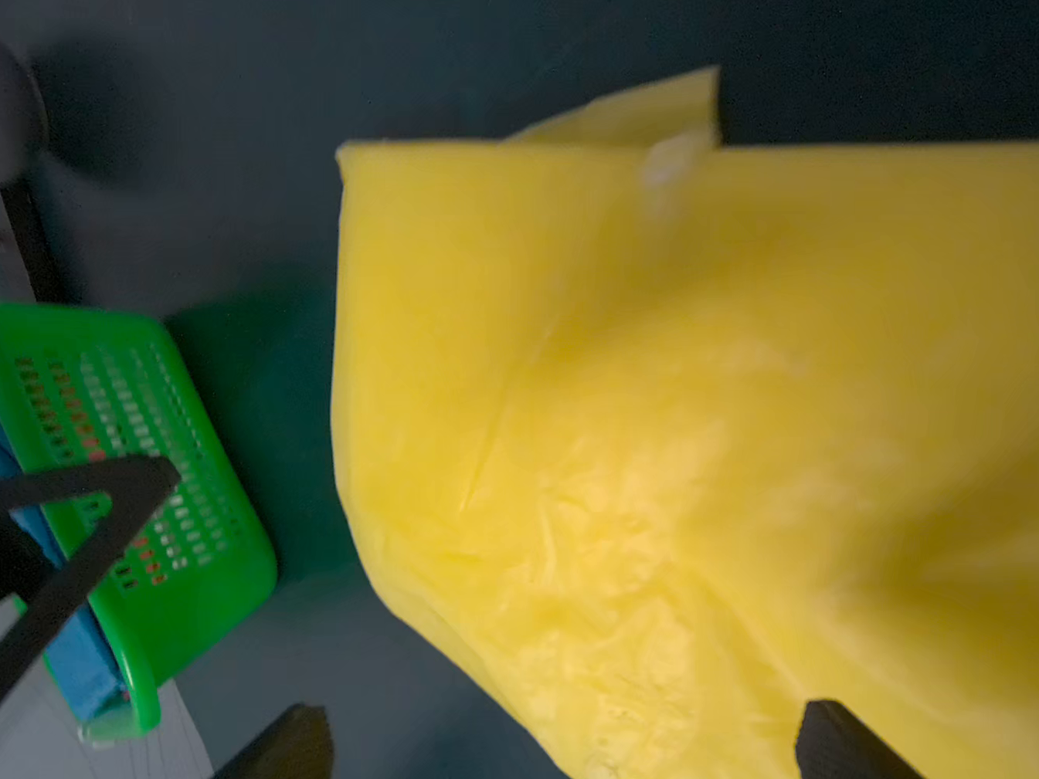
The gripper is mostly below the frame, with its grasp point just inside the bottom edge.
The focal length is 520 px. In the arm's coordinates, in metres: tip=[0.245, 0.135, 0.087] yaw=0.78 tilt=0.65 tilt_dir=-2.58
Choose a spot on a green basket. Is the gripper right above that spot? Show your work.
Green basket: at (83, 374)
Spot straight below the gripper: (689, 594)
Gap right in the image ≈ -0.342 m
Gap up in the image ≈ 0.020 m
Image right, in the arm's axes = (cos(yaw), sin(yaw)) = (cos(0.78), sin(0.78)) = (0.711, 0.703)
Image up, in the arm's axes = (-sin(yaw), cos(yaw)) = (-0.703, 0.711)
Move = gap right * image right + gap up * image up = -0.342 * (0.711, 0.703) + 0.020 * (-0.703, 0.711) = (-0.257, -0.226) m
New position = tip + move = (0.245, 0.135) + (-0.257, -0.226) = (-0.012, -0.091) m
Length of the move = sqrt((-0.257)^2 + (-0.226)^2) = 0.342 m
Lined up (within 0.02 m)? 0.342 >= 0.02, so no
